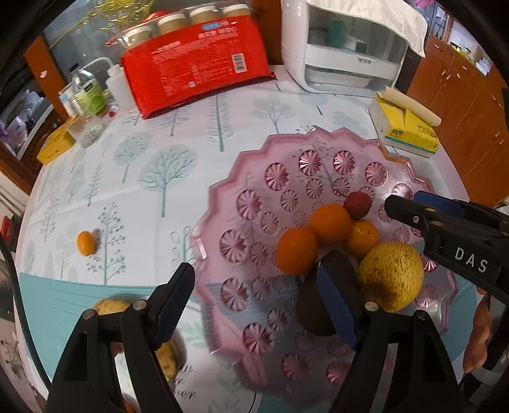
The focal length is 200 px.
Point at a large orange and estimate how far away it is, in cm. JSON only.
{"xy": [297, 246], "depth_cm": 16.5}
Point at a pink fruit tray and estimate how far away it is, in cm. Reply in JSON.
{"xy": [274, 187], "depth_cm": 20.0}
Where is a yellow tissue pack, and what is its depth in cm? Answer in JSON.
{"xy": [401, 129], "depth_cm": 23.2}
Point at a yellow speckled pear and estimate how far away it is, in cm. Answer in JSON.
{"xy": [389, 274], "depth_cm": 12.4}
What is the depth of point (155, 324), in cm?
6.7
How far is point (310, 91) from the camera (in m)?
0.33
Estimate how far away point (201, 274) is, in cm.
13.8
